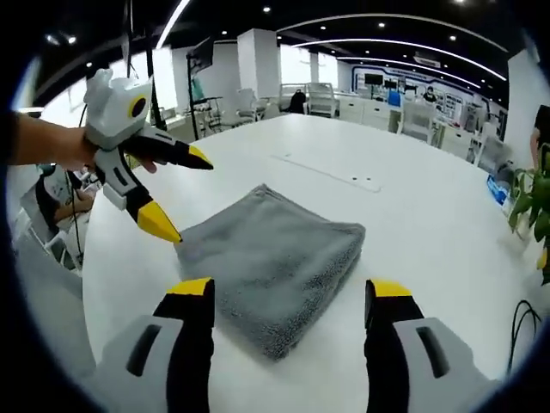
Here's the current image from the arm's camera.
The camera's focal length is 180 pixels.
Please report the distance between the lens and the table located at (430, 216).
26.5 centimetres
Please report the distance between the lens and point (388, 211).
28.6 centimetres
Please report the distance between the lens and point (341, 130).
72.8 centimetres
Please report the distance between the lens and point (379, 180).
37.3 centimetres
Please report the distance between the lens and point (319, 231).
20.1 centimetres
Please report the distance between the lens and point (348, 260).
17.0 centimetres
